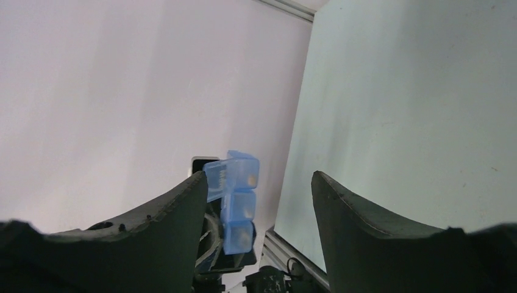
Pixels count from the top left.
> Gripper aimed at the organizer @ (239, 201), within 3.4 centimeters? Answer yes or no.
no
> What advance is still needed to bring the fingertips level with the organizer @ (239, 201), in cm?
2.1
